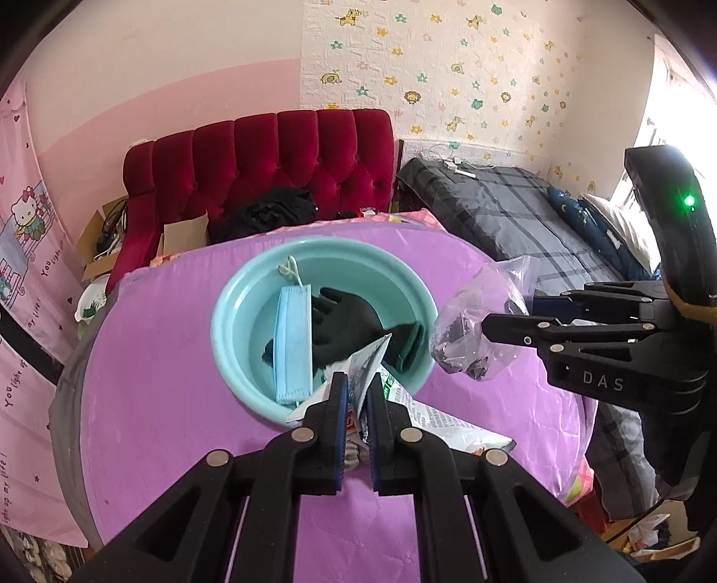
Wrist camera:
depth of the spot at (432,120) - 121.8 cm.
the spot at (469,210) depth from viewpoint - 107.4 cm.
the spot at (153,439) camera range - 27.2 cm.
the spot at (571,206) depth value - 116.1 cm.
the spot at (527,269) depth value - 16.4 cm.
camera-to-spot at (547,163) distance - 160.5 cm.
